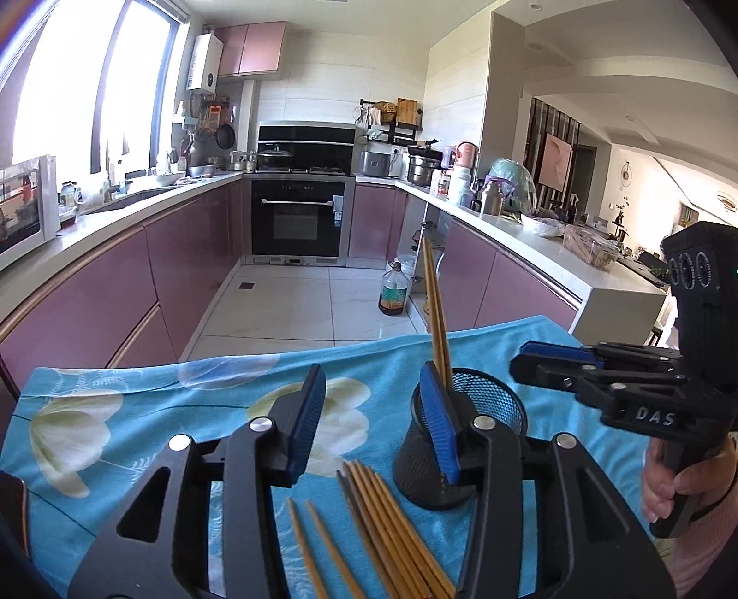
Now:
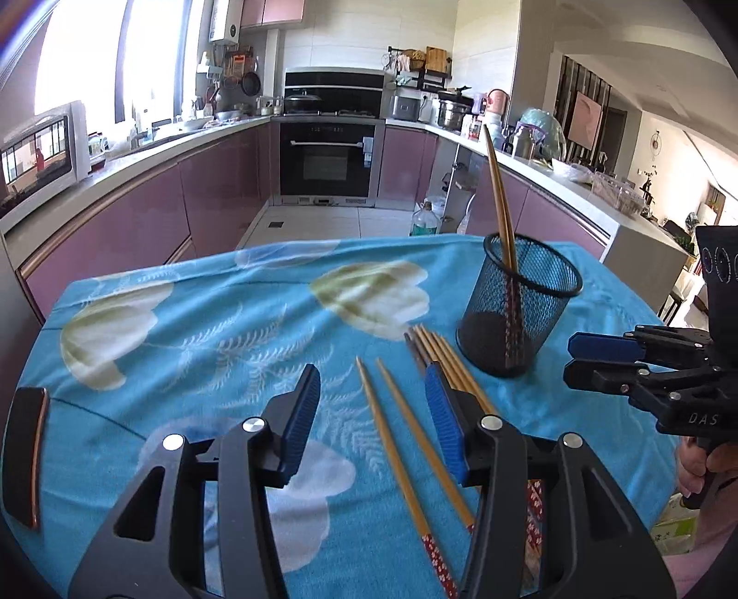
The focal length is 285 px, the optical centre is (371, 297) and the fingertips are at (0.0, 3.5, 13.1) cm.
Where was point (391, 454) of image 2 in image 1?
[319, 586]
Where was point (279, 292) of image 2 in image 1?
[218, 418]
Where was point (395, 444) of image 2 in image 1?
[321, 579]
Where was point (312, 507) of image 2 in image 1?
out of view
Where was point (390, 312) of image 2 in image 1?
[327, 443]
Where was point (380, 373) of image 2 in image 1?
[310, 514]
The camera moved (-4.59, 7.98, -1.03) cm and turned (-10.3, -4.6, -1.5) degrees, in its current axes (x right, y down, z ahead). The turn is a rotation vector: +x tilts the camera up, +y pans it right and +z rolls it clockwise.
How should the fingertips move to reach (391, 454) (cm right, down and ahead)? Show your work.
Match in image 1: (319, 586)
Lens distortion: too large to triangulate
Depth by eye: about 16.8 cm
Right of the camera: about 1.3 cm
Down from the camera: about 10.4 cm
From the fingertips = (right, down, depth) - fingertips = (1.3, 10.4, 16.8) - (0.0, 3.5, 13.1) = (1.3, 6.9, 3.7) cm
Between the fingers? no
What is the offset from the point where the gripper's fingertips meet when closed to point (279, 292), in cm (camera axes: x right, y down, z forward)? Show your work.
Match in image 1: (218, 418)
Lens distortion: too large to triangulate
Depth by eye: about 28.1 cm
Right of the camera: about -9.4 cm
Down from the camera: about -0.5 cm
From the fingertips = (right, down, depth) - fingertips = (-9.4, -0.5, 28.1) - (0.0, 3.5, 13.1) = (-9.4, -4.0, 15.0) cm
Between the fingers? no
